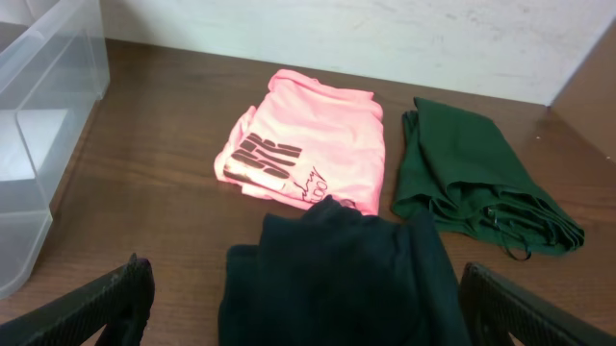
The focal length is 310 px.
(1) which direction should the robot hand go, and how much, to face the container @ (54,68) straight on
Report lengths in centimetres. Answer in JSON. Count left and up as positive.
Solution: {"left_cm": 21.8, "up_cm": 4.1}
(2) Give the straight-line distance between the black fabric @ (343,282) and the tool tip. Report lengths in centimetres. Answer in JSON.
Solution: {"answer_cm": 15.8}
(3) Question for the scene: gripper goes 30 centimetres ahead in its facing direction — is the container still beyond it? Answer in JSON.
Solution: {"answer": false}
